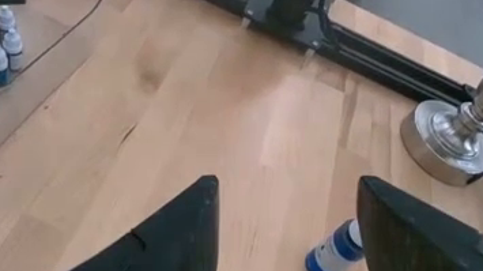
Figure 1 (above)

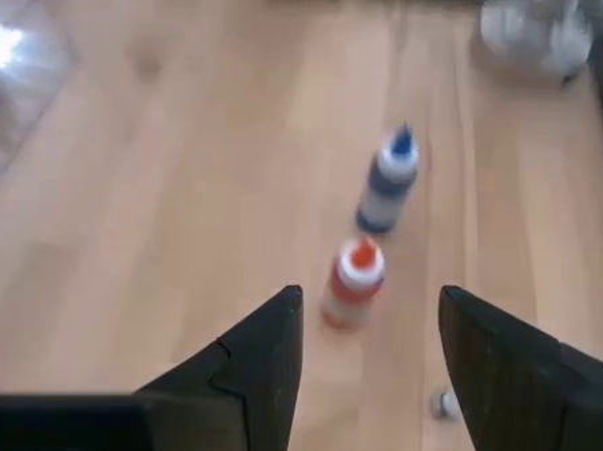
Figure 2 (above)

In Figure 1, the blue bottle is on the right.
